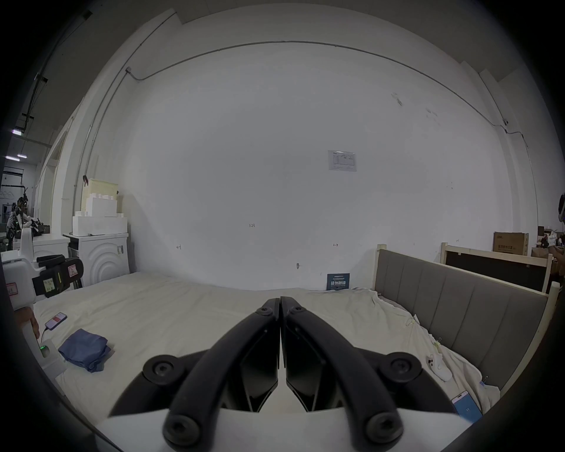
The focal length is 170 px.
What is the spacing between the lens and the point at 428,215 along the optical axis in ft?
3.708

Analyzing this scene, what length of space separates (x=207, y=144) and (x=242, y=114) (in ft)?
1.287

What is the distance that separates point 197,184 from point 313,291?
1.204 meters

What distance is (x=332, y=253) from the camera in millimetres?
1170

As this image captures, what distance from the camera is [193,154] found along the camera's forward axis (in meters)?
1.202

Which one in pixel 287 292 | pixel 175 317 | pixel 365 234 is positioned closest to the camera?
pixel 175 317

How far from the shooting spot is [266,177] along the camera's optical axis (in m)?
1.183

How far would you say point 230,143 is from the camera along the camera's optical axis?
1189mm

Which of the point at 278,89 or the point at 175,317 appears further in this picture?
the point at 278,89

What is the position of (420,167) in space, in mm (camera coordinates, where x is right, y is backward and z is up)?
(1253, -1130, 538)

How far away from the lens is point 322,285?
116.9cm

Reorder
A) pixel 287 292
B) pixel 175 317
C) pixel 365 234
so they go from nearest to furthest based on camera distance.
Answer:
pixel 175 317, pixel 287 292, pixel 365 234

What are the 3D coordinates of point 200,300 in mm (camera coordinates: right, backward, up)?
(-486, -848, -439)

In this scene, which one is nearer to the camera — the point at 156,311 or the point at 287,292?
the point at 156,311

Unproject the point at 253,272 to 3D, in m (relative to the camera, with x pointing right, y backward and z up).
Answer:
(-0.216, -1.185, -0.334)

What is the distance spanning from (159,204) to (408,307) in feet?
6.333

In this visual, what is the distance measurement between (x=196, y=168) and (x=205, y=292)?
95.8cm

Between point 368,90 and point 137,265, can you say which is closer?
point 368,90

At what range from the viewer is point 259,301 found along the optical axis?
93.4 cm

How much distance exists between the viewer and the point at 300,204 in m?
1.177

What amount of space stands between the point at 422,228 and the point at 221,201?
5.547 ft

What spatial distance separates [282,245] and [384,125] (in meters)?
1.388

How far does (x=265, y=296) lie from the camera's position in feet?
3.348
